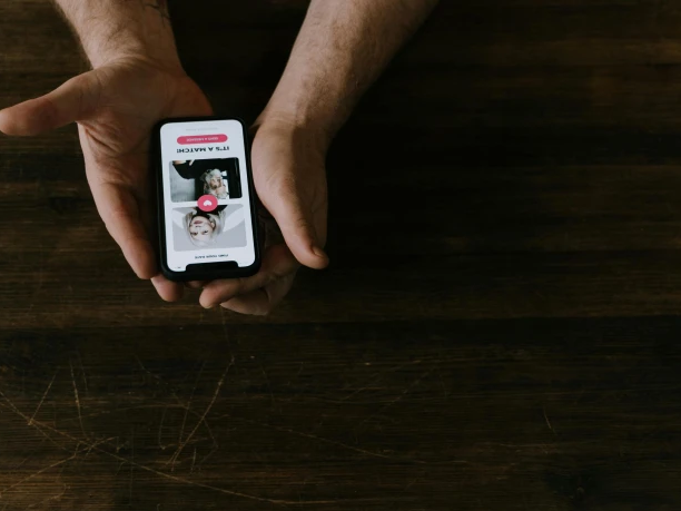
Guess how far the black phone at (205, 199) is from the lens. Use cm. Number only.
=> 82.3
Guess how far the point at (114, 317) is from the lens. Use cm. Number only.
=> 86.7
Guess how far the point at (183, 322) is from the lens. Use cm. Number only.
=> 86.8
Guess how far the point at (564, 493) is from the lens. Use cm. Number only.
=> 86.0
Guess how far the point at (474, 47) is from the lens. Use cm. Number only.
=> 94.2
